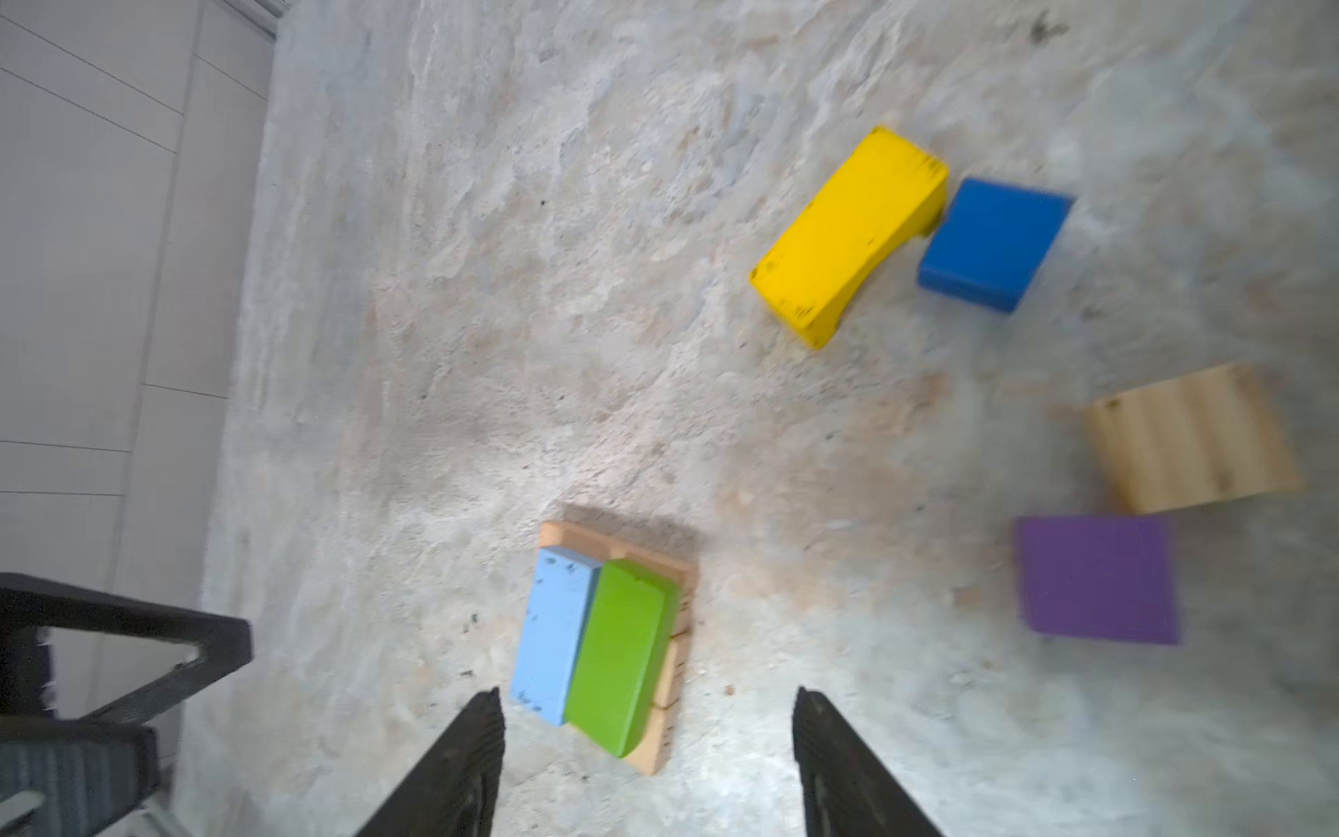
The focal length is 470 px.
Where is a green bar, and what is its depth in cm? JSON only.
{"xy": [634, 608], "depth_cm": 17.3}
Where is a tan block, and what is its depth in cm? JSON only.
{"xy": [648, 757], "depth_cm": 18.1}
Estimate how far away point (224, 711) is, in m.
0.381
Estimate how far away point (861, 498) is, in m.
0.165
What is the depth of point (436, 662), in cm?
26.4
